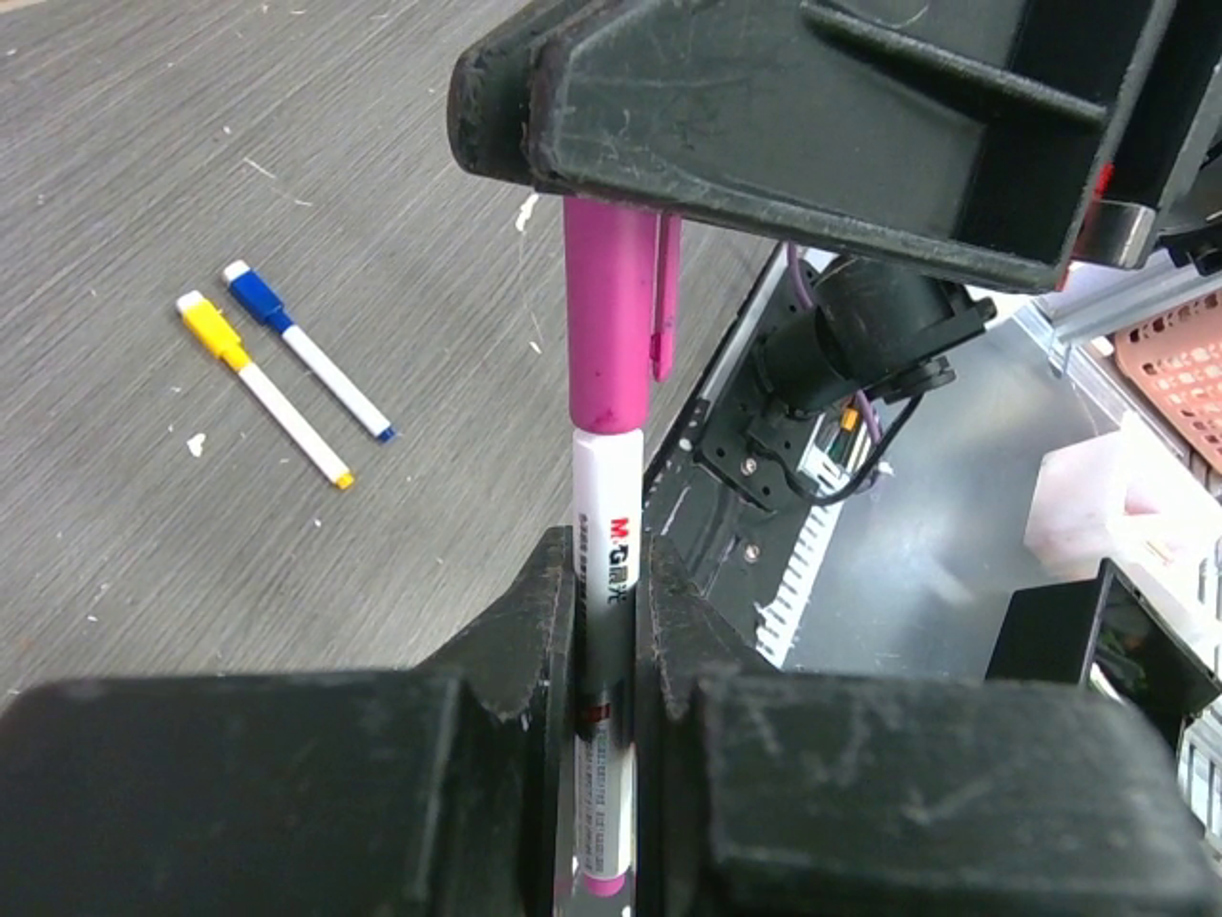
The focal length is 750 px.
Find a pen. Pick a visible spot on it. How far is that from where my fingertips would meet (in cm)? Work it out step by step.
Where the fingertips would meet: pixel (600, 547), depth: about 14.9 cm
Pen: pixel (201, 316), depth: about 34.1 cm
Ahead = object depth - fingertip depth = 34.1 - 14.9 = 19.2 cm
Right of the fingertips: about -18.6 cm
Down from the fingertips: about -8.4 cm
Total distance = sqrt(ahead^2 + right^2 + down^2) = sqrt(19.2^2 + (-18.6)^2 + (-8.4)^2) = 28.0 cm
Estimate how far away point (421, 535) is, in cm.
37.4
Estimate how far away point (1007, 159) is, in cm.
10.7
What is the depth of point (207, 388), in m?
0.344
